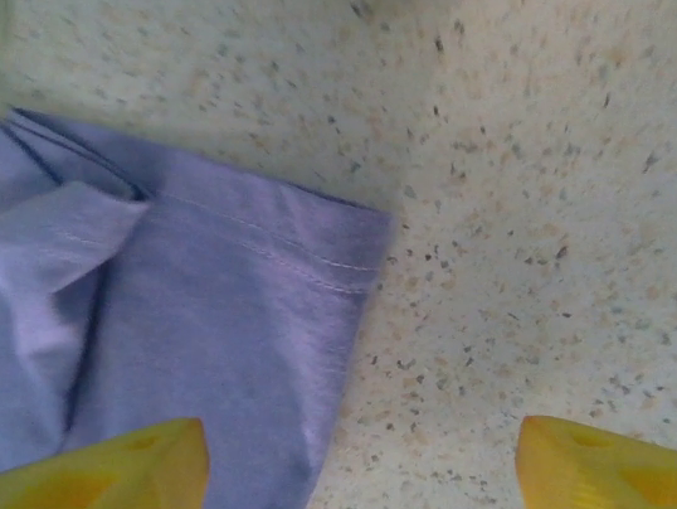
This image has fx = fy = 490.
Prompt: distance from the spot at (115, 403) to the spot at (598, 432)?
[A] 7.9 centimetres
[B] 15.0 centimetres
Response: [B]

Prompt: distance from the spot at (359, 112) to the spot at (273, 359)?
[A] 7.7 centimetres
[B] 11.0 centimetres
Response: [A]

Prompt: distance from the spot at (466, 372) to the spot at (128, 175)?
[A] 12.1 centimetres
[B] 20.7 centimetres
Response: [A]

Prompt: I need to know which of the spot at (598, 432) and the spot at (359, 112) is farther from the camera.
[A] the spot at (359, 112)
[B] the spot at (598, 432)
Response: [A]

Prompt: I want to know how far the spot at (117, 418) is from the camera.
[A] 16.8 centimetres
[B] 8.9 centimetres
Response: [A]

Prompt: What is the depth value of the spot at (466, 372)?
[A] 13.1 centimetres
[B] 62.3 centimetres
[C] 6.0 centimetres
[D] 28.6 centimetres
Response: [A]

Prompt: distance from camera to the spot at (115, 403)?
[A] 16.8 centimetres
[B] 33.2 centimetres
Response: [A]

